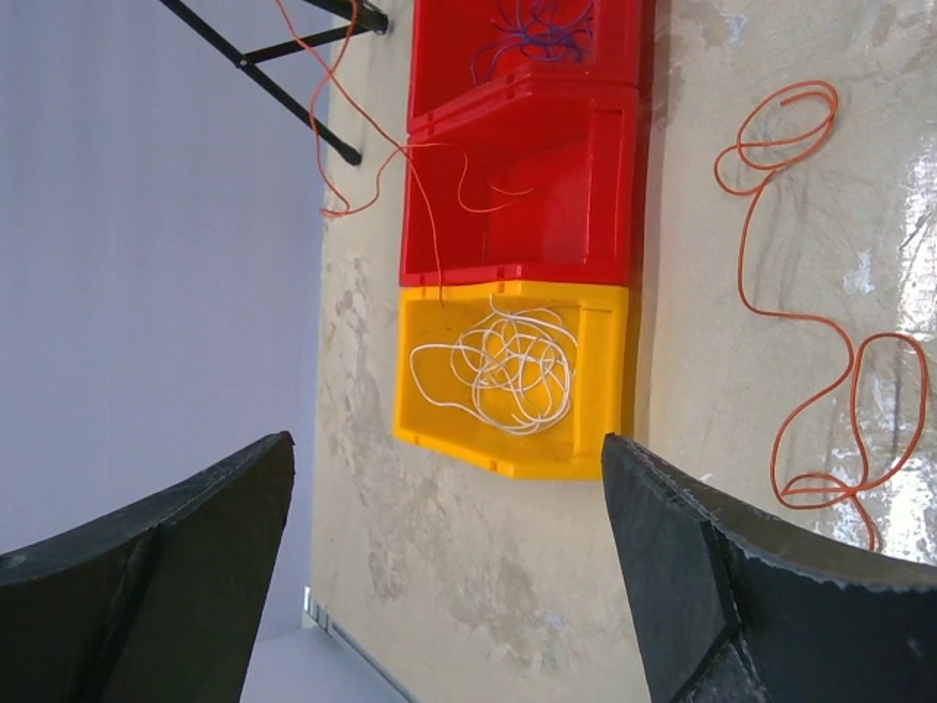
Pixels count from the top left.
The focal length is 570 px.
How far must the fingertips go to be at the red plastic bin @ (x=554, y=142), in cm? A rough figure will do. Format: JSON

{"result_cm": 33}

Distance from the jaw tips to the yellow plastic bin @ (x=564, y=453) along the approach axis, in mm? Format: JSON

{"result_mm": 119}

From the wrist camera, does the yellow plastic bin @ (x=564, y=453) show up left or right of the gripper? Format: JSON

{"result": "right"}

